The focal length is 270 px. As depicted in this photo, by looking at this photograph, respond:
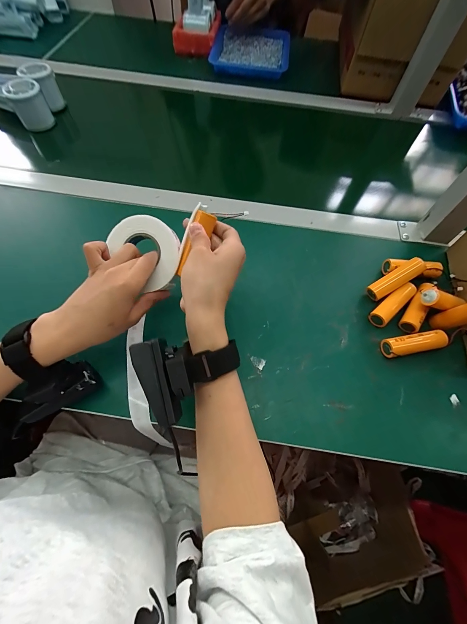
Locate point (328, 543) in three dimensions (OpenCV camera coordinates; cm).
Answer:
(23.5, 57.3, 66.6)

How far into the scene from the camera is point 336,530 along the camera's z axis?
0.679m

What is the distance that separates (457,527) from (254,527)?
927 mm

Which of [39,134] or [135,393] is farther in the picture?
[39,134]

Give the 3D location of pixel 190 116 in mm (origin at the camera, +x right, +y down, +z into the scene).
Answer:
(-115, -520, 714)

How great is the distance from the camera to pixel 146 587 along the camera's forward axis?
171mm

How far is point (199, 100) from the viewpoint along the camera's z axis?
2.077ft

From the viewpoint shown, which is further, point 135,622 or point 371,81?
point 371,81

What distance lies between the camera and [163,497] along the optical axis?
0.349 meters

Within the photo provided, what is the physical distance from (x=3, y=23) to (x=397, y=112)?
0.928 meters

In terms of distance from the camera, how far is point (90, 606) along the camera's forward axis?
0.144m

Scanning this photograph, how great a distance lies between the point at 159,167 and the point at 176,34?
44.8cm

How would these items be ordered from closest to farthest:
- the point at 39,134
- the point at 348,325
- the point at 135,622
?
1. the point at 135,622
2. the point at 348,325
3. the point at 39,134

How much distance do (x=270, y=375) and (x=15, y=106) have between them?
611 mm

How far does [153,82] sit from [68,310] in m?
0.605

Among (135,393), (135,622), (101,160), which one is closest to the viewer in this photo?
(135,622)

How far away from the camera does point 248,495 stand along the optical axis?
215mm

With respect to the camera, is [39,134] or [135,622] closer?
[135,622]

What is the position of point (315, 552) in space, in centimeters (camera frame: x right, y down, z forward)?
(19.0, 55.6, 62.1)

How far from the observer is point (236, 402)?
23.0cm

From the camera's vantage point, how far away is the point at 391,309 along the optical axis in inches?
13.13

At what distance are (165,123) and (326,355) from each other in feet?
2.610

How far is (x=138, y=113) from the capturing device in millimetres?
721
